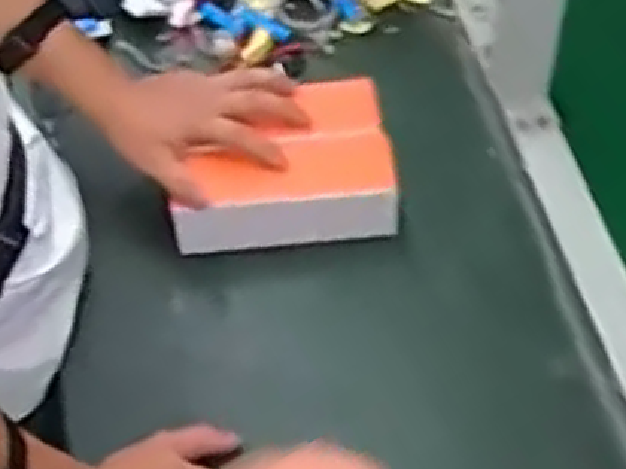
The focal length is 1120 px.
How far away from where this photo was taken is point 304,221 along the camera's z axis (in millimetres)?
895

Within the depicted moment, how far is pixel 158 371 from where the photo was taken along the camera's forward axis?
0.876m

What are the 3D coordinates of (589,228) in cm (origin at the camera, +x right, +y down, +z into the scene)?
(22.9, -0.6, 93.6)

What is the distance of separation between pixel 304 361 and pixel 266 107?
203mm

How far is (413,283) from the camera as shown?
0.901 m

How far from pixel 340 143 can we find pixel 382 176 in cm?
4.4

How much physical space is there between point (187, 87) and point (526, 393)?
353mm

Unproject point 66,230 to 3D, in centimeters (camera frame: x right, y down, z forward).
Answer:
(-18.4, -0.4, 83.2)

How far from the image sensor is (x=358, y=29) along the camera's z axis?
3.397 feet

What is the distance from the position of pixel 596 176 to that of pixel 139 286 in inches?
19.02

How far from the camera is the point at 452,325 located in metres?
0.879

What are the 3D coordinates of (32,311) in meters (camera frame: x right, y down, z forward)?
(-0.213, 0.058, 0.850)

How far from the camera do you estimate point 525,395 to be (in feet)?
2.754

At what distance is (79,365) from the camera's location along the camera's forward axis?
875 mm

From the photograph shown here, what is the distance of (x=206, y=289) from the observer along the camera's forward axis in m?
0.912

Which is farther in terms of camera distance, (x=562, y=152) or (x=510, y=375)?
(x=562, y=152)

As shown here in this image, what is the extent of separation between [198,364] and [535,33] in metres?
0.375

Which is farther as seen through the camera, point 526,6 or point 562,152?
point 562,152

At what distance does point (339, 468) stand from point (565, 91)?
692 millimetres

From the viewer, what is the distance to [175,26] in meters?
1.045
